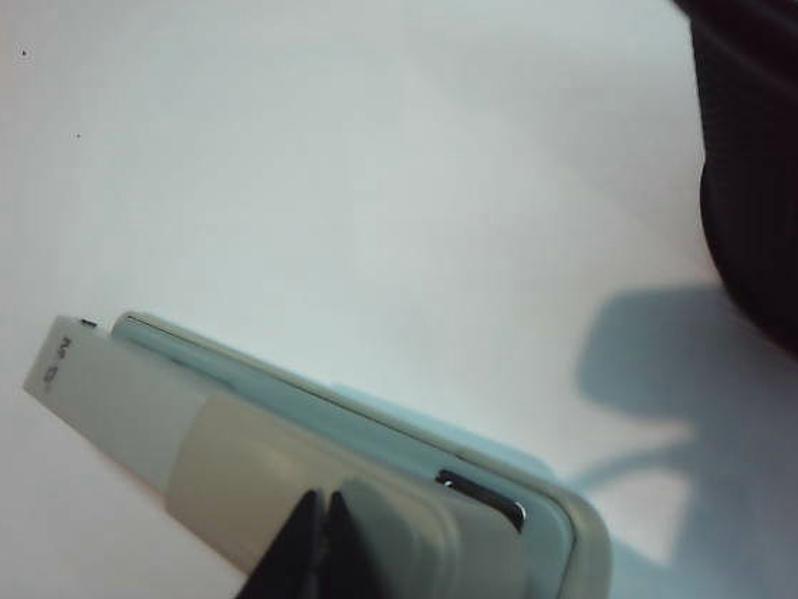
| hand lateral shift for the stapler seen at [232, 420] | Left: 2.1 cm. |
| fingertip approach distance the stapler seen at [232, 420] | 2.6 cm. |
